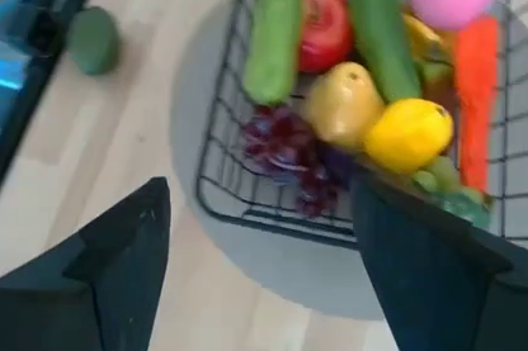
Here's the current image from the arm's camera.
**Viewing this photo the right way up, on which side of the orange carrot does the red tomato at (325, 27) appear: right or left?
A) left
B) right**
A

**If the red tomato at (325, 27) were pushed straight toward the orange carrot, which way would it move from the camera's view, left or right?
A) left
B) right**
B

